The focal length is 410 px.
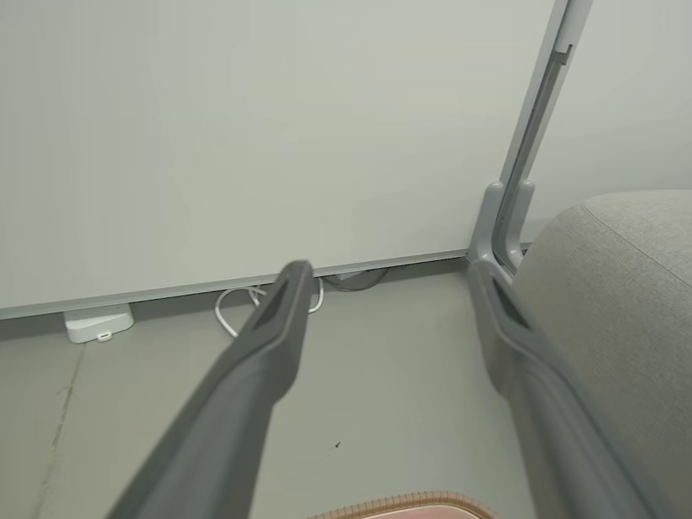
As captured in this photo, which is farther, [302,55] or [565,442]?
[302,55]

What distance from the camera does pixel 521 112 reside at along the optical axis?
2.309ft

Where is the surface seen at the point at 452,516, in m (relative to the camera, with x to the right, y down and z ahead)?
(0.103, 0.249, 0.391)

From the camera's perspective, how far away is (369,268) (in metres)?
0.83

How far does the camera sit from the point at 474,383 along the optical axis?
27.04 inches

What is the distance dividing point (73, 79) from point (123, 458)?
1.559 feet

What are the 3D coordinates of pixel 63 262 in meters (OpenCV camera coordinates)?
(-0.406, 0.003, 0.646)

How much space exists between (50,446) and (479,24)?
84.0 cm

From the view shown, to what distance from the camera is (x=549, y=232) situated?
0.56 meters

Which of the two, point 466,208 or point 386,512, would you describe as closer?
point 386,512

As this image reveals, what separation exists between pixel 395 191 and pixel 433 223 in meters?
0.12

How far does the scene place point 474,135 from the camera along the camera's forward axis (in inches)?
27.81

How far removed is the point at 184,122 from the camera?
0.57 m

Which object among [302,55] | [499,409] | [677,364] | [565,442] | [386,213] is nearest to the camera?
[565,442]

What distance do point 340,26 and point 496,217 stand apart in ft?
1.64

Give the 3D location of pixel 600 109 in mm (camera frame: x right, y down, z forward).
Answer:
(507, -301, 746)

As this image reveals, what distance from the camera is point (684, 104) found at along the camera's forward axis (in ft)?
2.60

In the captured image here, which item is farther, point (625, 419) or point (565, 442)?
point (625, 419)

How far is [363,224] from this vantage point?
756 millimetres

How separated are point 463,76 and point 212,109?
0.39m

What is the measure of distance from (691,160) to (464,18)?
2.569 ft

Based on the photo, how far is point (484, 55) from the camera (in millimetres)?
622

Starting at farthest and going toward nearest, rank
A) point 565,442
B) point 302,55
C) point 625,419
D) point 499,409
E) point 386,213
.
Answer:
point 386,213 > point 499,409 > point 302,55 > point 625,419 > point 565,442
